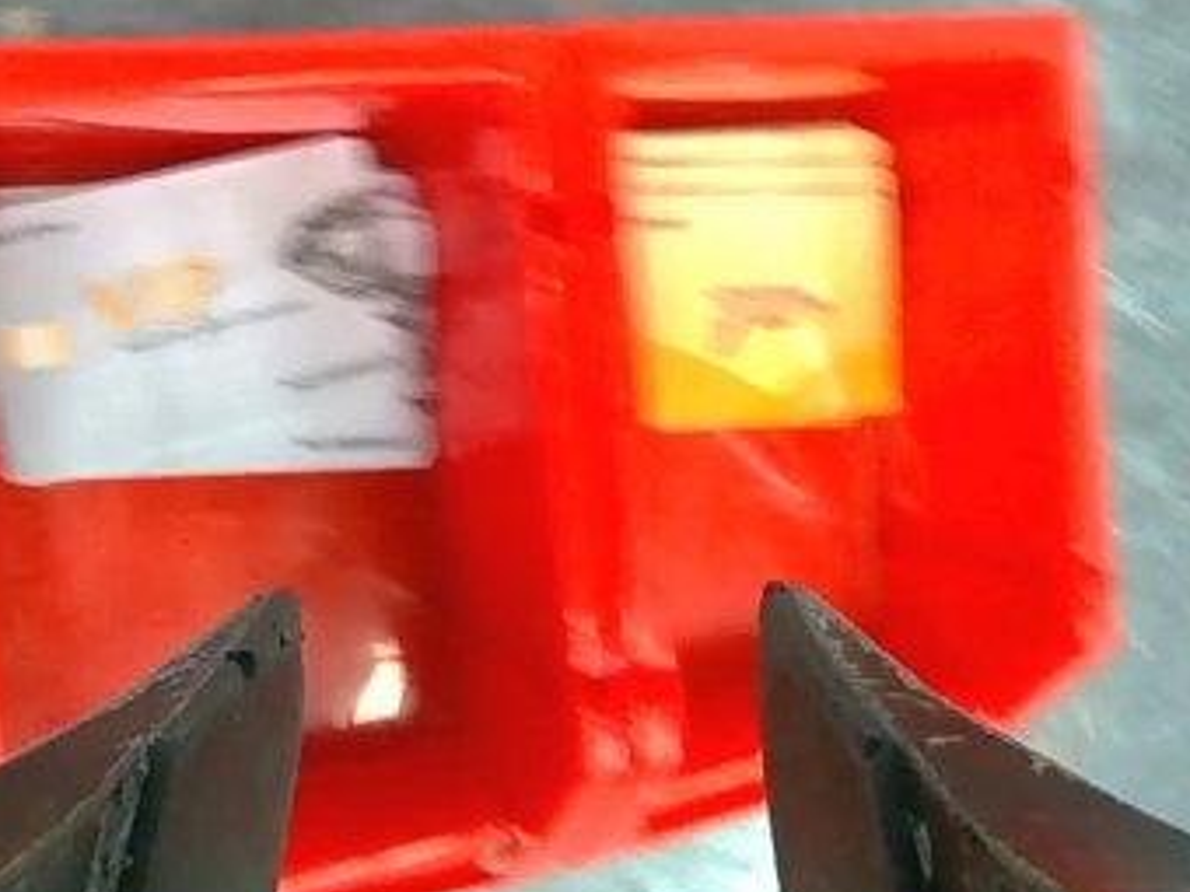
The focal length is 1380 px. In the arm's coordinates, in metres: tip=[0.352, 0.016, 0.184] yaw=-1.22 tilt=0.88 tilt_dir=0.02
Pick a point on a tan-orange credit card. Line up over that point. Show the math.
Tan-orange credit card: at (754, 232)
Spot straight below the gripper: (255, 495)
Error right in the image ≈ 0.114 m
Error up in the image ≈ 0.061 m
Image right, in the arm's axes = (cos(yaw), sin(yaw)) = (cos(-1.22), sin(-1.22)) = (0.344, -0.939)
Image up, in the arm's axes = (-sin(yaw), cos(yaw)) = (0.939, 0.344)
Move = error right × image right + error up × image up = 0.114 × (0.344, -0.939) + 0.061 × (0.939, 0.344) = (0.096, -0.086) m
New position = tip + move = (0.352, 0.016) + (0.096, -0.086) = (0.448, -0.070) m
Distance to move = √(0.096² + (-0.086)²) = 0.129 m
Lined up already (within 0.02 m)? 0.129 ≥ 0.02, so no
